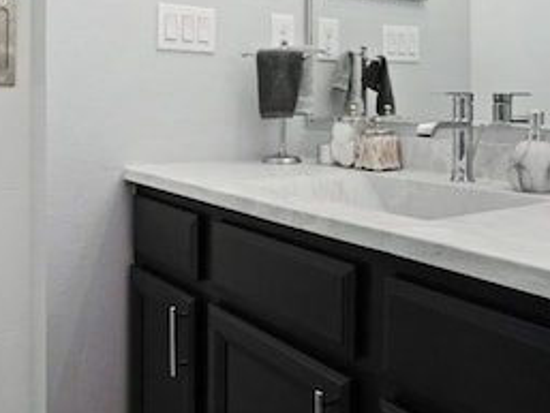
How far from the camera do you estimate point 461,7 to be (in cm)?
157

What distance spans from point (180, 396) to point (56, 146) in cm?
64

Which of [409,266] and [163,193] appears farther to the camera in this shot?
[163,193]

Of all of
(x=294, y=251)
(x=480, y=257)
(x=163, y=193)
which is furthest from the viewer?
(x=163, y=193)

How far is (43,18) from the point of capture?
5.11 feet

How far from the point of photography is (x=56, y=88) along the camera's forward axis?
158cm

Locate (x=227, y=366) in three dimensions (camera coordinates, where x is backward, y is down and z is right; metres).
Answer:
(-1.33, 0.30, -0.09)

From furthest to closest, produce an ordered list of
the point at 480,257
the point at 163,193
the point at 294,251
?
1. the point at 163,193
2. the point at 294,251
3. the point at 480,257

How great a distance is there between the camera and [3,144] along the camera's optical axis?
1664 millimetres

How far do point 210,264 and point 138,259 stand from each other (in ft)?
1.33

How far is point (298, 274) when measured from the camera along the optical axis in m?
1.11

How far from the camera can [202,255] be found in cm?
140

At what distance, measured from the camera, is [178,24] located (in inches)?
68.5

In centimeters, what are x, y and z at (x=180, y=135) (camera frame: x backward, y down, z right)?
(-179, -19, -25)

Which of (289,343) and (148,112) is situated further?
(148,112)

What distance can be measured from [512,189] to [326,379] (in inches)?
22.3

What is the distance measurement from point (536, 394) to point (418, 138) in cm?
98

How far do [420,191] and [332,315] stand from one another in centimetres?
53

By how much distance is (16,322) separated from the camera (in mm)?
1754

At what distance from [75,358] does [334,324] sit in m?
0.91

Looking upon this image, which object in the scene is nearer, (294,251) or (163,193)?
(294,251)

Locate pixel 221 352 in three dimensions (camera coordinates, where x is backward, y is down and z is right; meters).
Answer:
(-1.34, 0.28, -0.10)

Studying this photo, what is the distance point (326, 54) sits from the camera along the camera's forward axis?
76.0 inches
